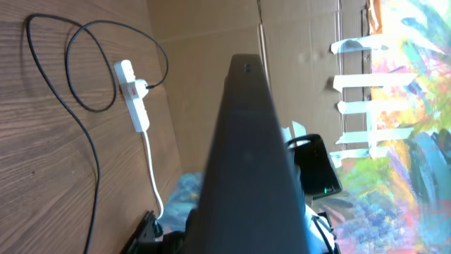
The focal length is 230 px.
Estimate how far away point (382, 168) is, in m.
1.063
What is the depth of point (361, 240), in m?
1.168
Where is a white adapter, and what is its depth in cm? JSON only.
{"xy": [135, 91], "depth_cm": 62.1}
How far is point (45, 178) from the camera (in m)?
0.360
